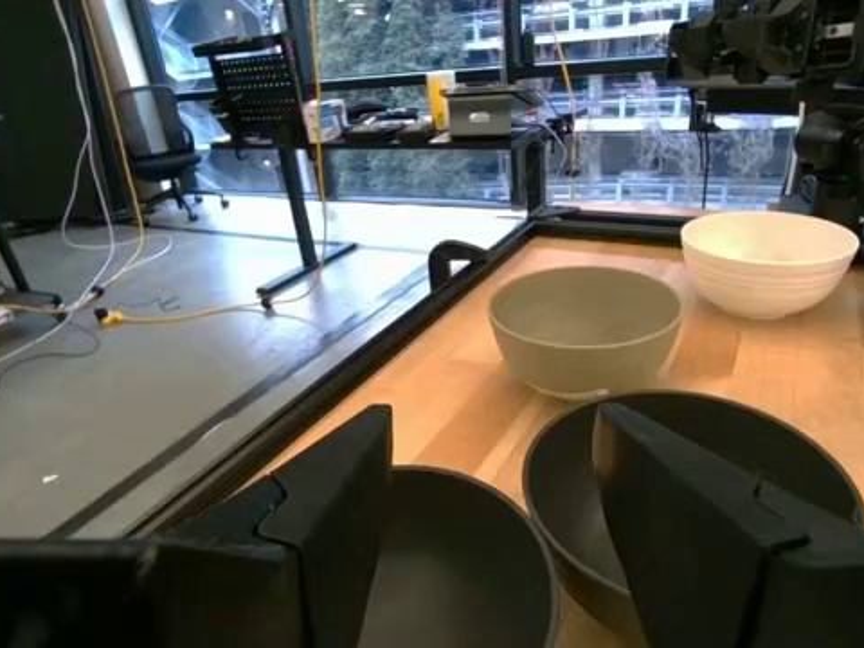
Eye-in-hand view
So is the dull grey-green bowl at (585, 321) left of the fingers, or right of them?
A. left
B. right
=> B. right
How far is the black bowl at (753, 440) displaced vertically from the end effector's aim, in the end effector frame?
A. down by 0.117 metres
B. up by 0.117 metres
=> A. down by 0.117 metres
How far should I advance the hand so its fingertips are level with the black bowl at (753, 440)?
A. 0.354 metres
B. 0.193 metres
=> B. 0.193 metres
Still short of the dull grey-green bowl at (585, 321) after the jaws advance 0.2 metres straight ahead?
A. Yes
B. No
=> A. Yes
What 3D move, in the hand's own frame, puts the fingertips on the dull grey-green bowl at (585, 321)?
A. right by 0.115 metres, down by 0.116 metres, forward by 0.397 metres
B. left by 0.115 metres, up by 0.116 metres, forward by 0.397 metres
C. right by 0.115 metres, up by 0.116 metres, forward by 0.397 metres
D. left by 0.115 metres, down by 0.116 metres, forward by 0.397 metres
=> A. right by 0.115 metres, down by 0.116 metres, forward by 0.397 metres
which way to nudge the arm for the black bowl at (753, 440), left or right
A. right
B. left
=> A. right
